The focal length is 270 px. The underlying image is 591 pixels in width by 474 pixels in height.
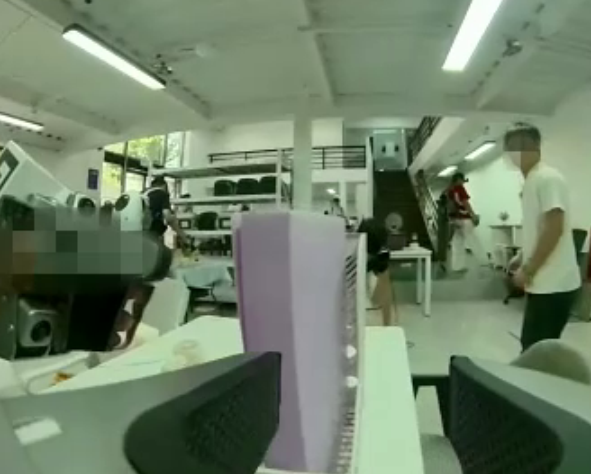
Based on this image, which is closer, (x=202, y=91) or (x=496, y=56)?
(x=496, y=56)

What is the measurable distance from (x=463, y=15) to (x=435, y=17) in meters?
0.67

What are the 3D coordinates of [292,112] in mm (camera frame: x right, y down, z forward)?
(-86, -1793, 3761)

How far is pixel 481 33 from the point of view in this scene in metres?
1.34

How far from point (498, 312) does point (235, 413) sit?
349.5cm

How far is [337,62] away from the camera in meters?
2.71

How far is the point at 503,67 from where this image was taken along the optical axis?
2074mm

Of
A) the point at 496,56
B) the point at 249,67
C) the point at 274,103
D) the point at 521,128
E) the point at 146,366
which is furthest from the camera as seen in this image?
the point at 274,103

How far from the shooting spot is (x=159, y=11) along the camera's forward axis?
194.6 cm

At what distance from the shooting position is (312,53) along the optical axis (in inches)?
91.08

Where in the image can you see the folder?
(290, 336)

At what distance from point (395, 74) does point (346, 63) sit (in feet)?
2.09

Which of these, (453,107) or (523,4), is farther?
(453,107)

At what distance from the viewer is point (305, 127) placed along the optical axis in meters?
3.71

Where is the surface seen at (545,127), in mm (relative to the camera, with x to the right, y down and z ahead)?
(3630, -1661, 2779)

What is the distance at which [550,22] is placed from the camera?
1.19 metres

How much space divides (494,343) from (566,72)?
10.645 feet

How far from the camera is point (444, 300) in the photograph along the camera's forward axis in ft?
10.84
